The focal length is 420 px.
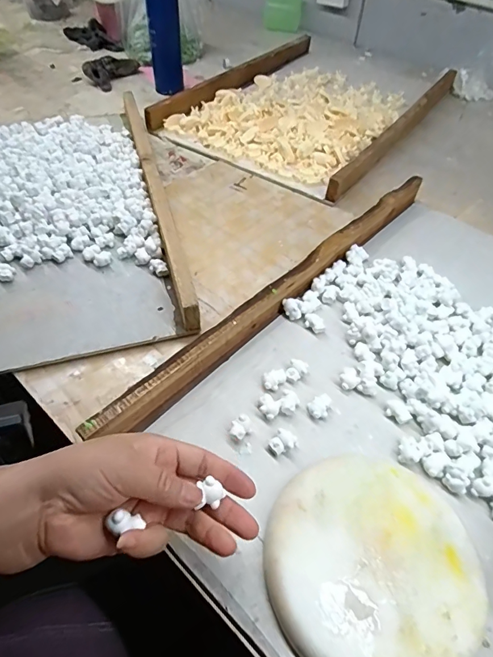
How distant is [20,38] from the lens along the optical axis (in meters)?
1.07

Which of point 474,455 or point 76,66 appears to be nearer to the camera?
point 474,455

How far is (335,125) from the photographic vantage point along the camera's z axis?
0.77 meters

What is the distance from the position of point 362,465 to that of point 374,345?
0.466 feet

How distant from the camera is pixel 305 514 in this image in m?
0.34

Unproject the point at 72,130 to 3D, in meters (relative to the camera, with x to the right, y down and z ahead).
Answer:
(-0.301, -0.344, 0.719)

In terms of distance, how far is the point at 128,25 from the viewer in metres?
1.01

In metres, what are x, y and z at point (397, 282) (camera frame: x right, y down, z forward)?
(0.191, -0.058, 0.524)

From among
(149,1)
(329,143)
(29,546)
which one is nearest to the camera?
(29,546)

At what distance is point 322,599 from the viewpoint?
30.1 cm

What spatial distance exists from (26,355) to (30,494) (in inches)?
8.72

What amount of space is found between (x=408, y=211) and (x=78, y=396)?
539 millimetres

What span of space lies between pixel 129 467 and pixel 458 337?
1.265 ft

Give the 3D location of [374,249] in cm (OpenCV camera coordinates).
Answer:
(17.9, -11.0, 58.2)

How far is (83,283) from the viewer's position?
513 mm

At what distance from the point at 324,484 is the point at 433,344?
207mm

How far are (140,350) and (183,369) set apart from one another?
0.08 m

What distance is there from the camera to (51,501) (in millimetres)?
248

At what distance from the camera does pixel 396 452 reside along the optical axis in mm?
390

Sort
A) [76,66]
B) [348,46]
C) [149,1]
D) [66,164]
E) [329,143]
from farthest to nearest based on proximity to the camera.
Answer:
[348,46] > [76,66] > [149,1] > [329,143] > [66,164]

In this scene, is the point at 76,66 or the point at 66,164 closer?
the point at 66,164

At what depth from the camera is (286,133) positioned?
2.462ft

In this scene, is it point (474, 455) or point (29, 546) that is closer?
point (29, 546)
